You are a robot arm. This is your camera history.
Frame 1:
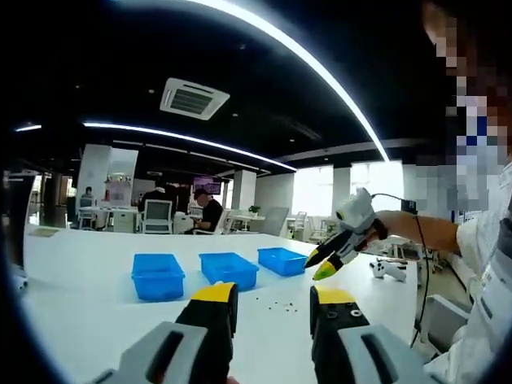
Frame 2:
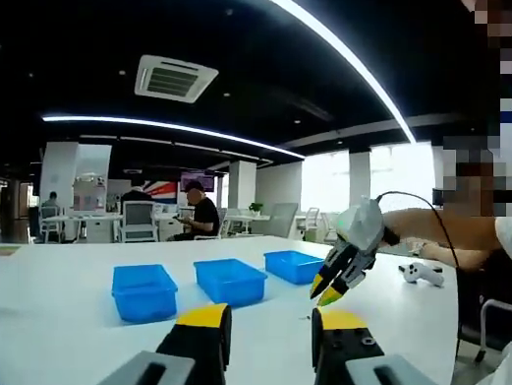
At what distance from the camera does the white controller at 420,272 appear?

~412 mm

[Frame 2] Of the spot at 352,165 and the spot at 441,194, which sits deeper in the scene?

the spot at 352,165

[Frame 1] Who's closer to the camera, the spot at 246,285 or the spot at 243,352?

the spot at 243,352

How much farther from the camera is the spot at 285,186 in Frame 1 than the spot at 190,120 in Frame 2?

1584 mm

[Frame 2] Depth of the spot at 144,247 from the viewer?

~867 mm

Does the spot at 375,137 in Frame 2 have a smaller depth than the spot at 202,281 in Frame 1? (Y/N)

N

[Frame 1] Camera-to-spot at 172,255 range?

~438 mm

